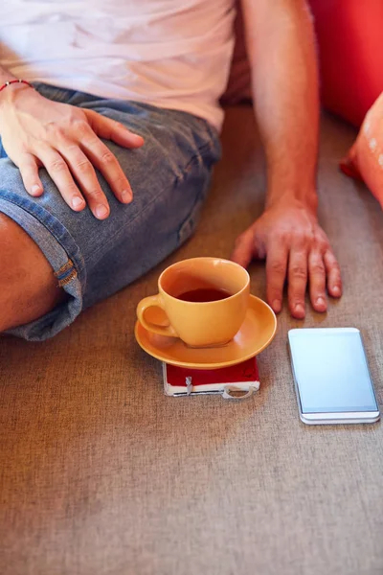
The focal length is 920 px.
measured distance the red notebook near (213, 380) to the orange ceramic cup near (198, 302): 3.0 inches
sensor-to-white smartphone near (332, 377) distance: 35.3 inches
Euclidean the white smartphone near (332, 377)–the orange saucer near (217, 356): 4.5 inches
